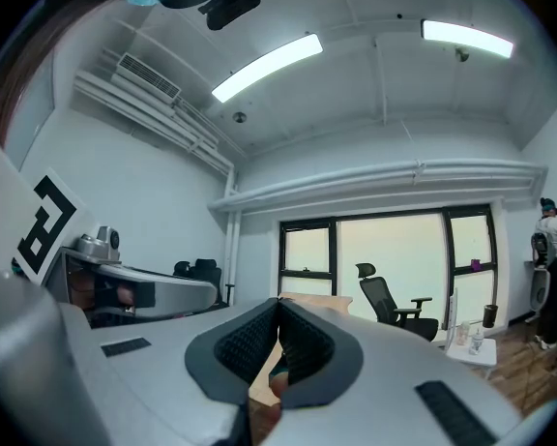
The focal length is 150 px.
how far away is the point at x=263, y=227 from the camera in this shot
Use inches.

Around 93.1 in.

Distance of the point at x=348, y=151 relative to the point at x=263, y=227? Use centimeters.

Roughly 172.4 cm.

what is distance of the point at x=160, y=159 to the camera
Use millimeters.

Estimated at 1690 mm.

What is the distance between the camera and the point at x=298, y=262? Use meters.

It's 2.299 m away.

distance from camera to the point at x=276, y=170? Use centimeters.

Around 232.0 cm.

